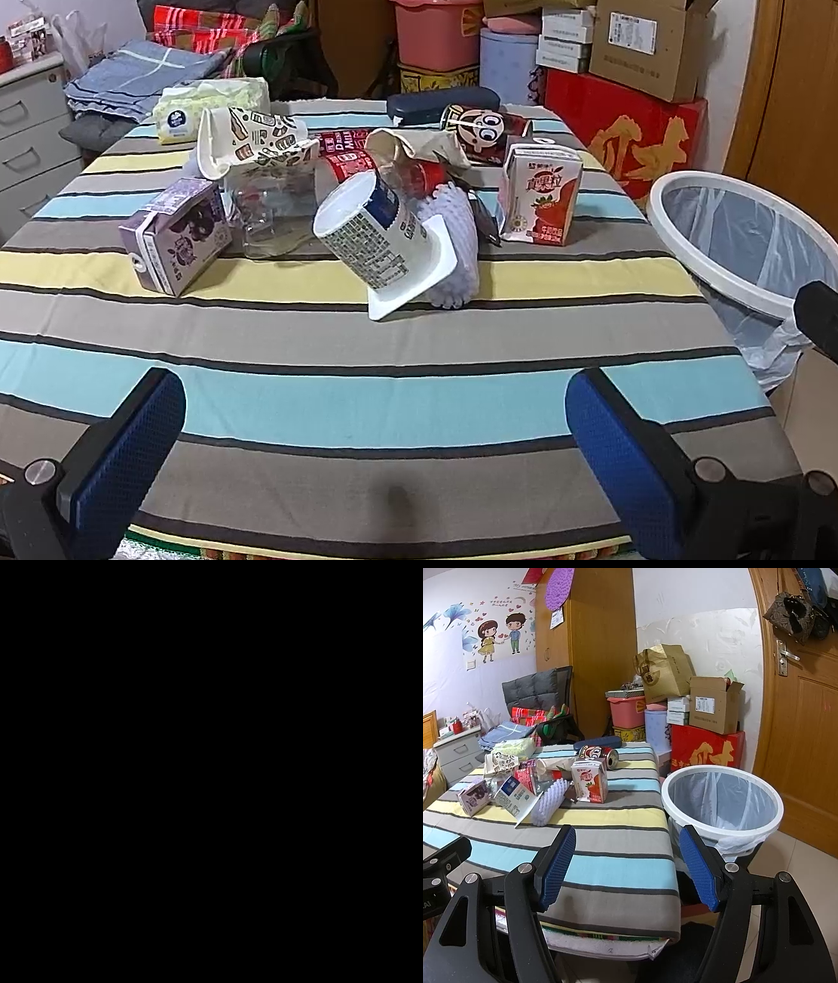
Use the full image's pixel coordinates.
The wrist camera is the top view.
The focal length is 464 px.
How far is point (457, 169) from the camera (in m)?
0.366
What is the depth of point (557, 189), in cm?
29.8
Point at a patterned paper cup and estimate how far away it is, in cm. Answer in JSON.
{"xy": [249, 147], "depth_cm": 32.9}
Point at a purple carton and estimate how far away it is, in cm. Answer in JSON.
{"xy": [177, 237], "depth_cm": 27.1}
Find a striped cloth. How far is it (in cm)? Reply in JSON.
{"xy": [309, 374], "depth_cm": 22.7}
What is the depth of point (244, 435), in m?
0.193
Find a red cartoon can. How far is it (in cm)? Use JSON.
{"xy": [485, 127], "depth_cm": 41.7}
